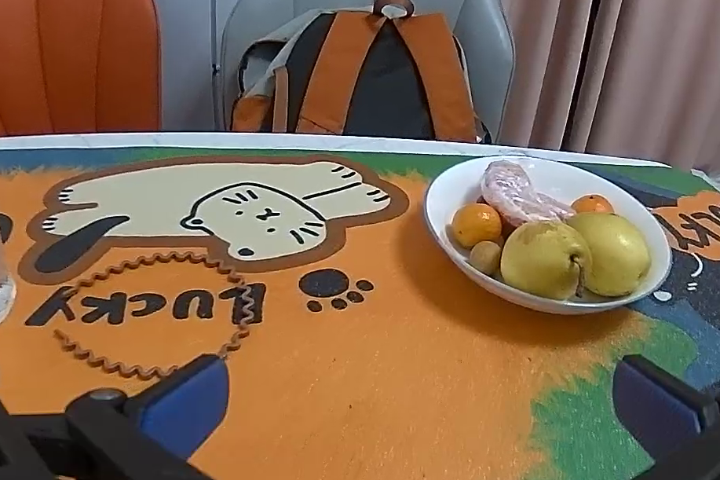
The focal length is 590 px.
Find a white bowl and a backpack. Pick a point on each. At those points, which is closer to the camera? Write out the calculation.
White bowl: pixel (458, 188), depth ≈ 51.0 cm
Backpack: pixel (357, 71), depth ≈ 84.6 cm
Comparison: 51.0 < 84.6
Answer: white bowl
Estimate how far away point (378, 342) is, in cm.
39.3
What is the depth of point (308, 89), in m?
0.821
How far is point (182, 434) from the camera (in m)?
0.107
